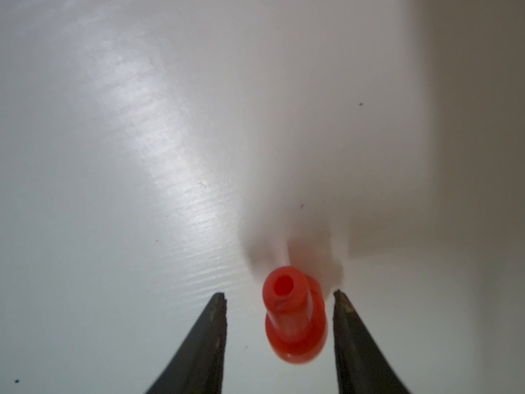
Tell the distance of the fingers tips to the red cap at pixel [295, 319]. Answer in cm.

I'd put it at 0.6 centimeters.

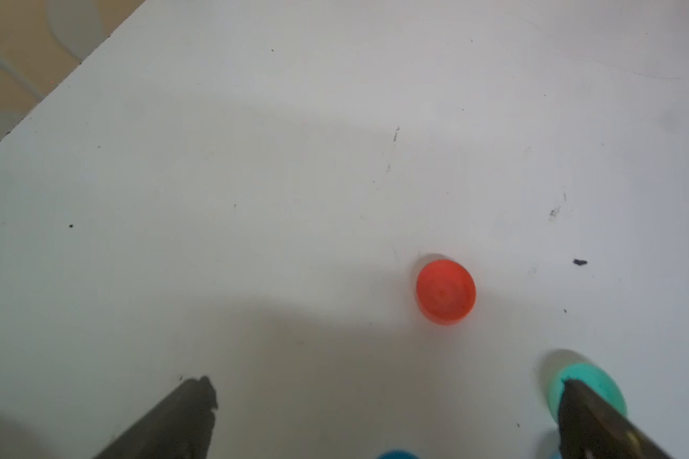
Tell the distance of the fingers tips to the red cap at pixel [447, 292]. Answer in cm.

I'd put it at 7.2 centimeters.

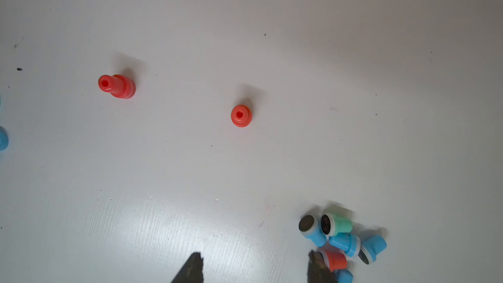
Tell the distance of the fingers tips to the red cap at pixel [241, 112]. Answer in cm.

I'd put it at 16.9 centimeters.

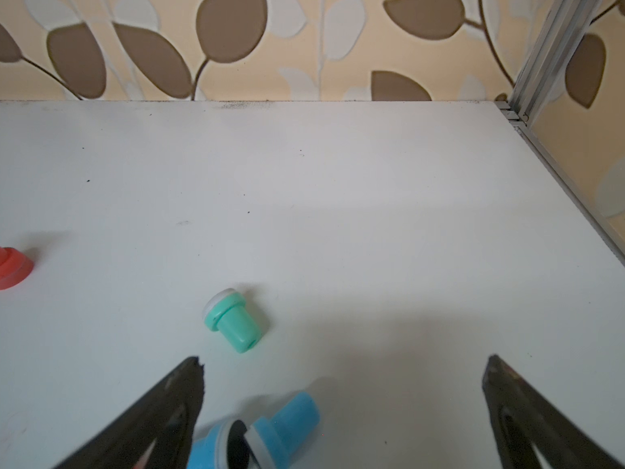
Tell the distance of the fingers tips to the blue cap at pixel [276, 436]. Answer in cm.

I'd put it at 6.5 centimeters.

